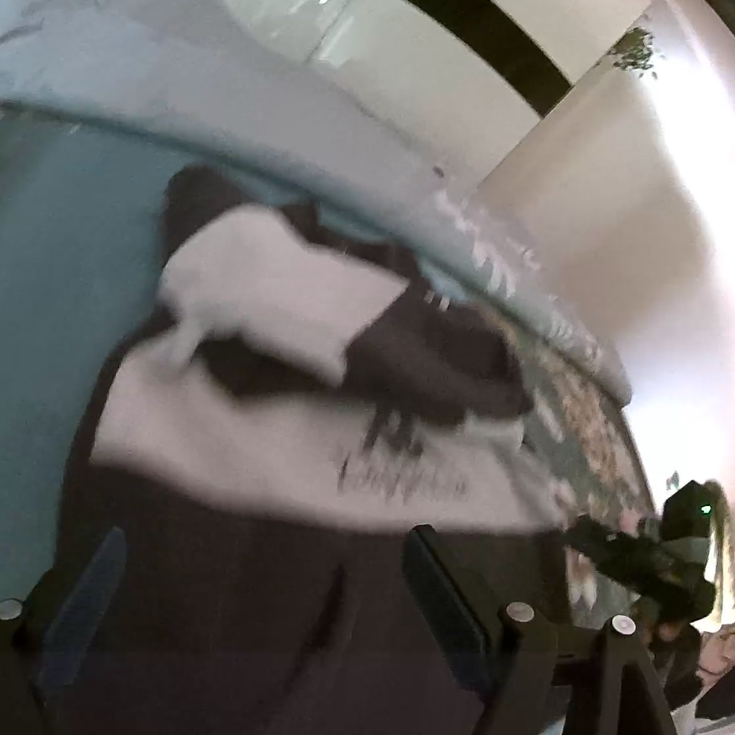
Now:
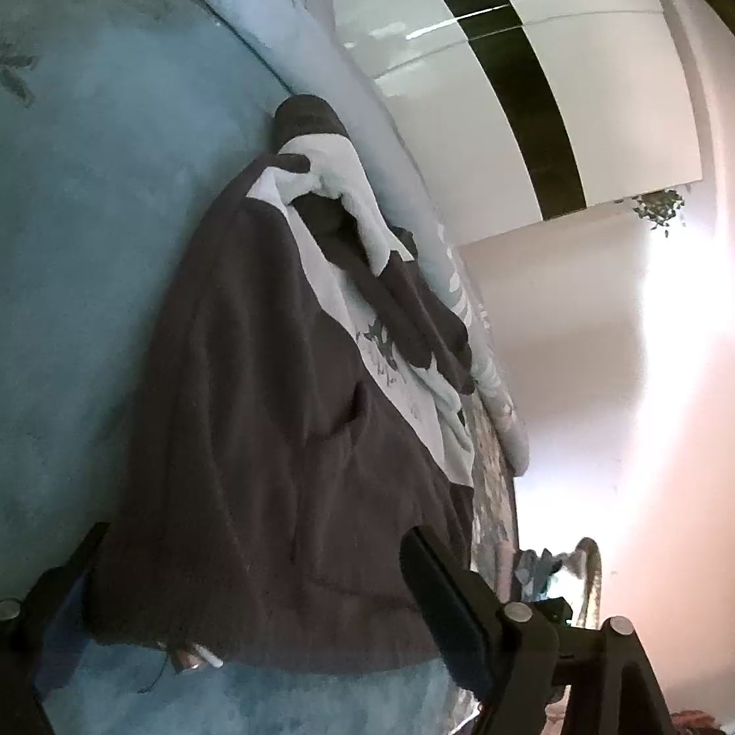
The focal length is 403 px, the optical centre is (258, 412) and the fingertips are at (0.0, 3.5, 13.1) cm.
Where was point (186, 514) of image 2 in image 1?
out of view
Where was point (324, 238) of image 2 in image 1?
[254, 377]
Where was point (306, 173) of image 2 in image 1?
[179, 330]
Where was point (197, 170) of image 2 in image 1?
[54, 408]
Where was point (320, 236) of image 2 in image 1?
[247, 380]
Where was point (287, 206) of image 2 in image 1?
[175, 389]
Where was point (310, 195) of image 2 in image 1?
[205, 345]
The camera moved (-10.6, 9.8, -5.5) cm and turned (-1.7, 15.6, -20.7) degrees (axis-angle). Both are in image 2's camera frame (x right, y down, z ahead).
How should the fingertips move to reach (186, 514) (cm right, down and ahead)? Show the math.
Same point in image 1: out of view, so can't triangulate
Depth ≈ 10.5 cm
Right of the camera = (x − centre x) × depth ÷ focal length = (186 − 258) × 10.5 ÷ 403 = -1.9 cm
Down from the camera = (y − centre y) × depth ÷ focal length = (514 − 412) × 10.5 ÷ 403 = 2.7 cm
Offset = (right, down, depth) − fingertips = (-1.9, 2.7, 10.5) − (0.0, 3.5, 13.1) = (-1.9, -0.8, -2.6) cm
Between the fingers? maybe
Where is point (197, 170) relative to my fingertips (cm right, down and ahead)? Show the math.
Same point in image 1: (54, 408)
Lens distortion: significant, but it mostly cancels in the depth
Without the rotation = (54, 408) rotated by (1.7, -15.6, 20.7) degrees = (-88, 285)
Parallax in x = -88 − 197 = -285 px
Pixels from centre = -88 − 258 = -346 px
Depth = (focal length × move right − pixels from centre × move ahead) ÷ parallax = (403 × (-10.6) − (-346) × (-5.5)) ÷ (-285) = (-4271.8 − 1903) ÷ (-285) = -6174.8 ÷ (-285) = 21.7 cm
Right of the camera ≈ -3.8 cm
Down from the camera ≈ -15.2 cm
Offset = (right, down, depth) − fingertips = (-3.8, -15.2, 21.7) − (0.0, 3.5, 13.1) = (-3.8, -18.7, 8.6) cm
Between the fingers? no
